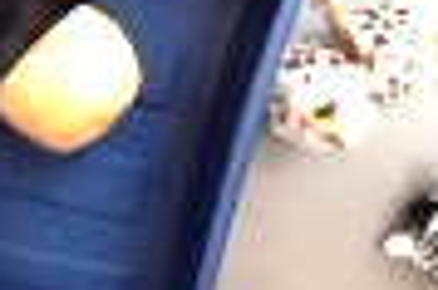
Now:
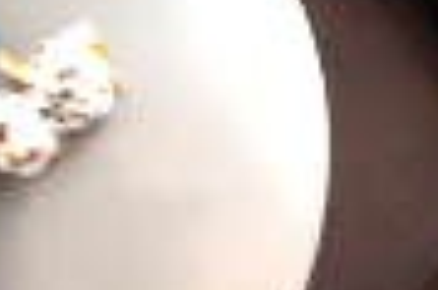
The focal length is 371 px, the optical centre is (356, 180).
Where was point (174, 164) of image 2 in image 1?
[429, 162]
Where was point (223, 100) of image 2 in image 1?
out of view
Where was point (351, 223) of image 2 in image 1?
out of view
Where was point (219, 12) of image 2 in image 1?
out of view
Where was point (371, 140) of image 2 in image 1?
out of view
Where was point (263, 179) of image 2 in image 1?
out of view
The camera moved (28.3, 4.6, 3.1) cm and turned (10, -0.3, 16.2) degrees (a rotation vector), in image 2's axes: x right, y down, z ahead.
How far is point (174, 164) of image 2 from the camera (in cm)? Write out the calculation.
Match in image 1: (429, 162)
Lens distortion: too large to triangulate
Depth by eye ≈ 38.1 cm
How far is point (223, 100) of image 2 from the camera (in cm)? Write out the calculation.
Match in image 1: out of view, so can't triangulate
Depth by eye ≈ 40.9 cm
